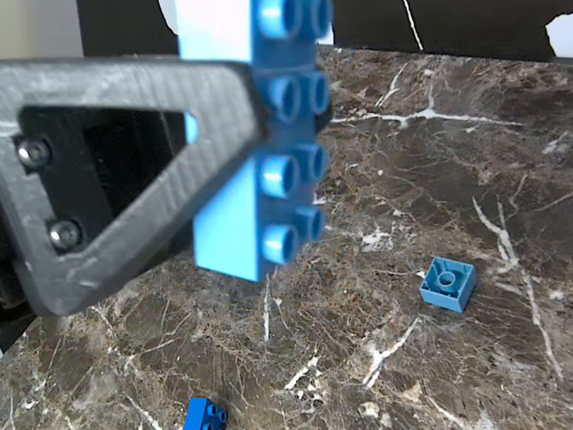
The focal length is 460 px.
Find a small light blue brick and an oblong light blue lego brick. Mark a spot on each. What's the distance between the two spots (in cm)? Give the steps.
Small light blue brick: at (448, 282), depth ≈ 37.4 cm
Oblong light blue lego brick: at (231, 222), depth ≈ 11.0 cm
Difference across the image ≈ 17.0 cm
Depth difference = 37.4 - 11.0 = 26.4 cm
Total distance = sqrt(difference across the image^2 + depth difference^2) = sqrt(17.0^2 + 26.4^2) = 31.4 cm
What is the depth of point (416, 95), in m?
0.53
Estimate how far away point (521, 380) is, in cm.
32.4
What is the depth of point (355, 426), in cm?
36.5
